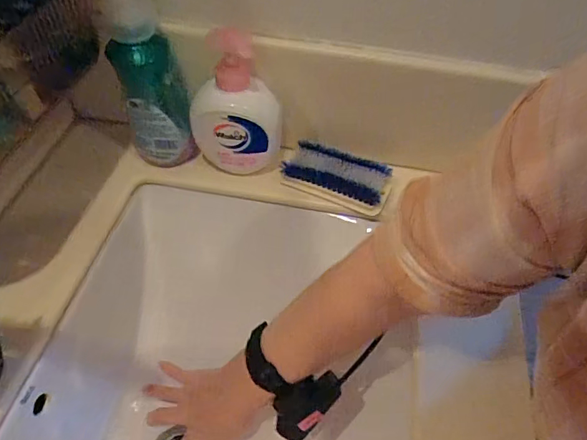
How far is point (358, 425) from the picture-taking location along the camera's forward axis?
0.464m

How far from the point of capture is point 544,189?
0.746ft

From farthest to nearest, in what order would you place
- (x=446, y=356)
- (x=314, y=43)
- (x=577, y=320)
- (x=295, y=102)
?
(x=295, y=102) → (x=314, y=43) → (x=446, y=356) → (x=577, y=320)

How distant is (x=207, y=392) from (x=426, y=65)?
43.5cm

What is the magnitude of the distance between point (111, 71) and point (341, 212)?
30.1 centimetres

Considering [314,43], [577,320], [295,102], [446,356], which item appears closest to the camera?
[577,320]

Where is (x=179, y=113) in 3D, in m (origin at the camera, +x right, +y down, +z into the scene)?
(-0.131, -0.124, 0.534)

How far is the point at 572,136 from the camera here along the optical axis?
0.213 meters

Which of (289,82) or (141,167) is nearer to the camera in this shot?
(289,82)

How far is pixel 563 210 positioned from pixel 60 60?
1.547 ft

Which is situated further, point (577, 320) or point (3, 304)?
point (3, 304)

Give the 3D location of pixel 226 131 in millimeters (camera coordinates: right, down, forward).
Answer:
(-75, -101, 519)

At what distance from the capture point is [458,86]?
503 millimetres

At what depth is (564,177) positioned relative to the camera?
0.219 metres

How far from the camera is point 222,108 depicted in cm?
49.9

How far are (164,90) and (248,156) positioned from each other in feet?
0.386

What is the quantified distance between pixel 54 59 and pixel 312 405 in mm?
424

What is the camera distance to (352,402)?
484 mm

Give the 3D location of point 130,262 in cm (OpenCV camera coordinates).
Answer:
(-22.2, 5.9, 62.8)

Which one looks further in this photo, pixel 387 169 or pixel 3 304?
pixel 387 169

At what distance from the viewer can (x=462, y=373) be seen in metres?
0.415

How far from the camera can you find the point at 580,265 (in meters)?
0.237

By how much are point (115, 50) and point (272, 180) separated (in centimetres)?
22.1
